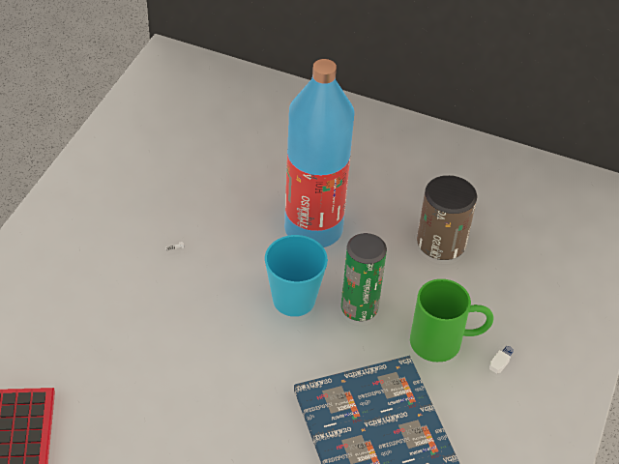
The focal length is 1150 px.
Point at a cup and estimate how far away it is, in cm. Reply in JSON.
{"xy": [295, 267], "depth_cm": 161.6}
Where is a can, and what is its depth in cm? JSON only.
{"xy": [363, 276], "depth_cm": 152.3}
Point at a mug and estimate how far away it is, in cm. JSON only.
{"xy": [443, 333], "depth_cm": 151.0}
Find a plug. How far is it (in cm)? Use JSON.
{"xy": [501, 360], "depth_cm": 155.1}
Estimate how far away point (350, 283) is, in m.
1.54
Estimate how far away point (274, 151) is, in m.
1.81
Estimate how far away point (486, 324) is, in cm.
154.9
